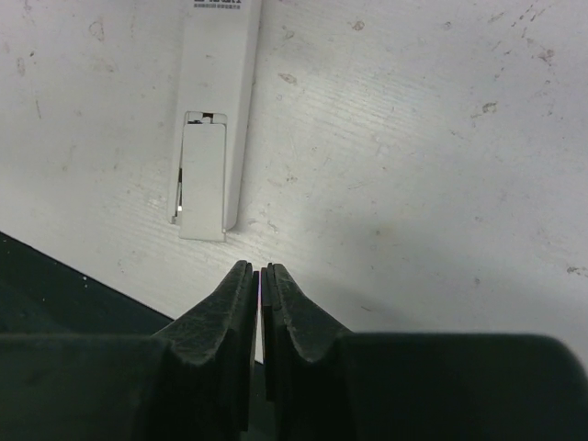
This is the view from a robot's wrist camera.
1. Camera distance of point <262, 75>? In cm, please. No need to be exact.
22
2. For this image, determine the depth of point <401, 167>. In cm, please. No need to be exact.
21
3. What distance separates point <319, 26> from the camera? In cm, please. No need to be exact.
21
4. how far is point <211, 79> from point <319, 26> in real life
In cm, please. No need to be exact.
6
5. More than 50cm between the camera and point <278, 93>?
no
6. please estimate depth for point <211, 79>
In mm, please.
202
